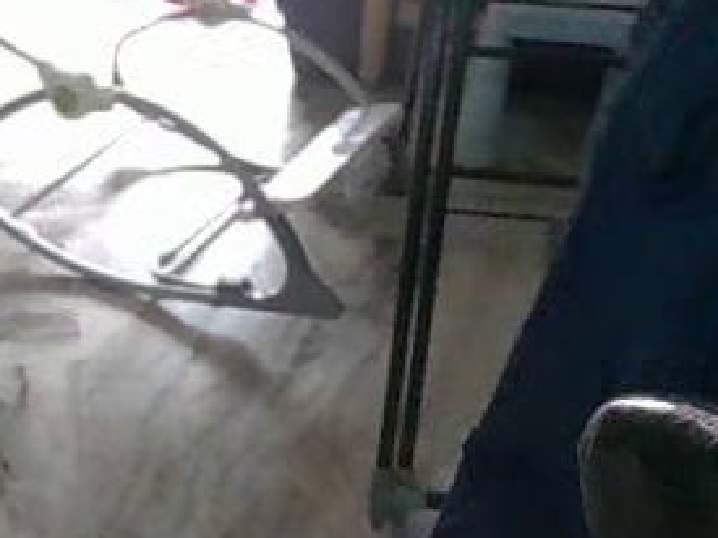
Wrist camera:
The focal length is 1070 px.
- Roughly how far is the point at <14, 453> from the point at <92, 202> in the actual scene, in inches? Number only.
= 23.4
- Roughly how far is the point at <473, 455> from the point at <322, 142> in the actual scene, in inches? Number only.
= 41.7
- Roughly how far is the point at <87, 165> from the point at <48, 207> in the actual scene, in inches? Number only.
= 5.6
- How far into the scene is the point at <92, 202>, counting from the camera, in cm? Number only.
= 168.3
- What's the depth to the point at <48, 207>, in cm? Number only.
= 165.1
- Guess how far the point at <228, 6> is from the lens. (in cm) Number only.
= 165.4
